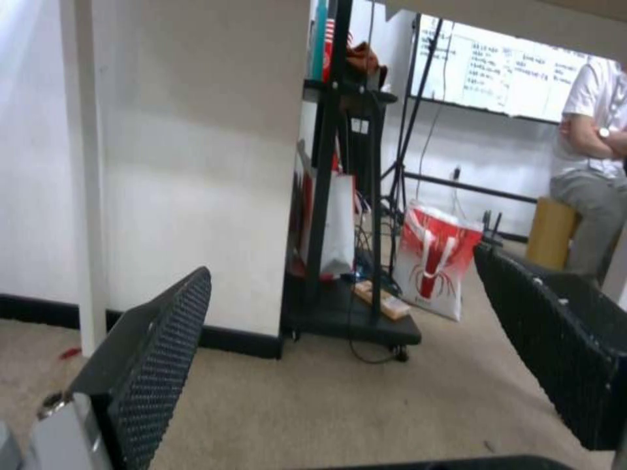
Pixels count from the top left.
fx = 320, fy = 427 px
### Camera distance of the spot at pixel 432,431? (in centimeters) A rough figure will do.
73 centimeters

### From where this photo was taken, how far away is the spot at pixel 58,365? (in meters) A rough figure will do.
0.70 meters

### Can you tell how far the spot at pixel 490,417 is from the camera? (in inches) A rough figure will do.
32 inches

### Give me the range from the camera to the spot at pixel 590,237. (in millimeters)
1581 millimeters

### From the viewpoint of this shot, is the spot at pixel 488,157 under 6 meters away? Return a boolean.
true

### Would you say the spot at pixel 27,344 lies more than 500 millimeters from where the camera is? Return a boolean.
true

